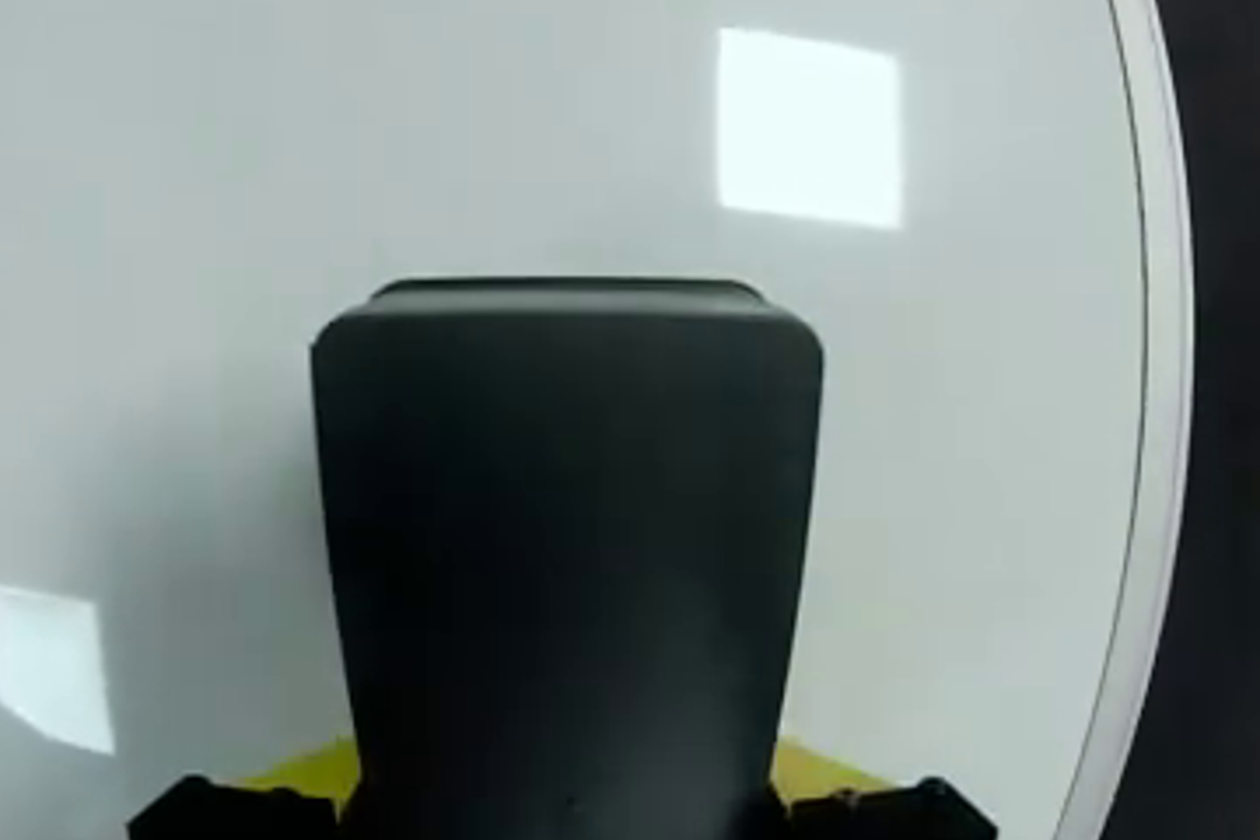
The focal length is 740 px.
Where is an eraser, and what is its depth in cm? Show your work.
Pixel: (568, 677)
Endpoints: (344, 654), (789, 654)
Size in the image = 789 − 344 = 445 px
Physical size ≈ 4.9 cm
Distance = focal length × physical size / size in the image = 740 × 4.9 / 445 = 8.1 cm
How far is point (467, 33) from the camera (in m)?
0.106
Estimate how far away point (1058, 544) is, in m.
0.117
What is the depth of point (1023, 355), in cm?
11.3
